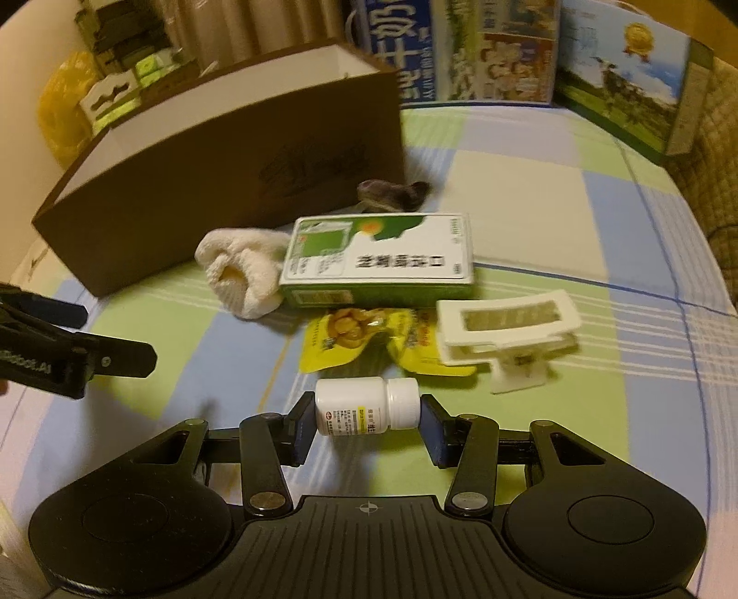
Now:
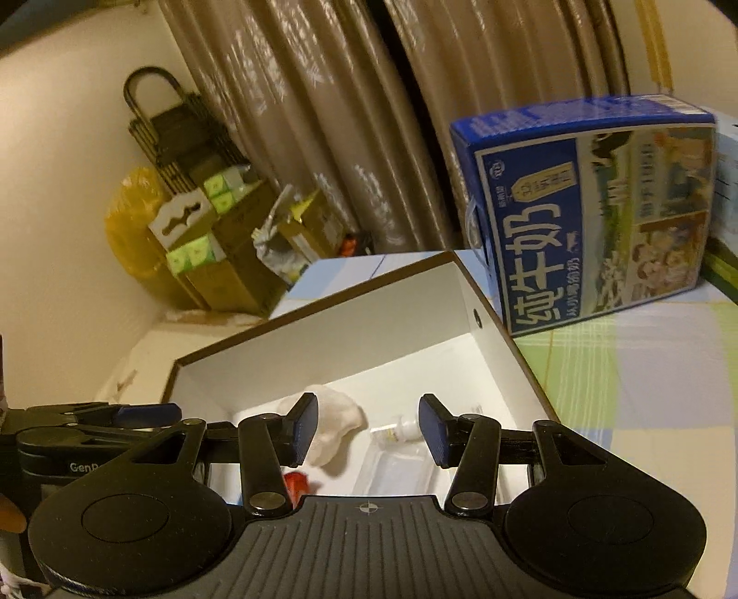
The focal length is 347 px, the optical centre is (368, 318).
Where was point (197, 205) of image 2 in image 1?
[126, 86]
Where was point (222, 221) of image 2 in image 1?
[149, 89]
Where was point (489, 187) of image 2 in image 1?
out of view
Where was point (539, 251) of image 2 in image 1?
[398, 38]
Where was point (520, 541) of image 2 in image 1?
on the gripper
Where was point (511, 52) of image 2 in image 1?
out of view
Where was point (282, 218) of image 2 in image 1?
hidden
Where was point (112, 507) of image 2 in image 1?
on the gripper
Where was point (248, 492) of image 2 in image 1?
on the gripper
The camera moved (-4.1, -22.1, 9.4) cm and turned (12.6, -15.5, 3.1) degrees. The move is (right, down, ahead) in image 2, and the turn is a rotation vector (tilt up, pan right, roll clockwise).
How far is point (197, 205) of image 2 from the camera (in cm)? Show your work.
Match in image 1: (126, 86)
Lens distortion: too large to triangulate
Depth by eye ≈ 136.1 cm
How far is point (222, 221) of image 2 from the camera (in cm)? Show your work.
Match in image 1: (149, 89)
Lens distortion: too large to triangulate
Depth by eye ≈ 104.7 cm
